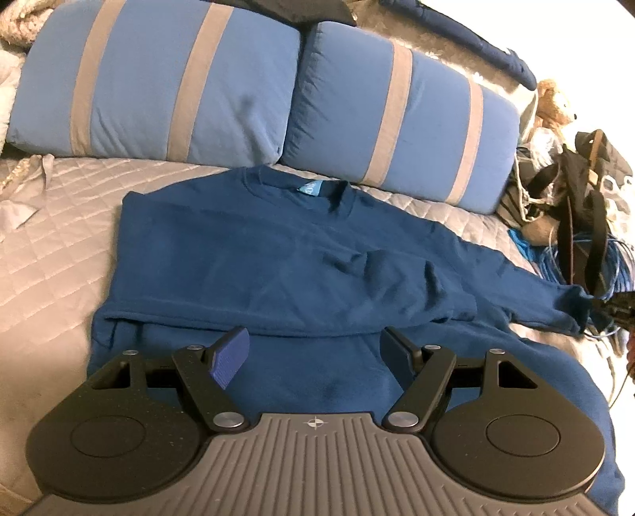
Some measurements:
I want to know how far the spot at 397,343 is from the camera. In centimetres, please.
11.4cm.

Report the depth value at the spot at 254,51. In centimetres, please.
42.1cm.

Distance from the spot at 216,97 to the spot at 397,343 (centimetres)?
49.3cm.

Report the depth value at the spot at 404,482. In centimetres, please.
4.1cm.

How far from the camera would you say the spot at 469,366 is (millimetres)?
88mm.

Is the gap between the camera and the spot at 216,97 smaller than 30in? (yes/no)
Yes.

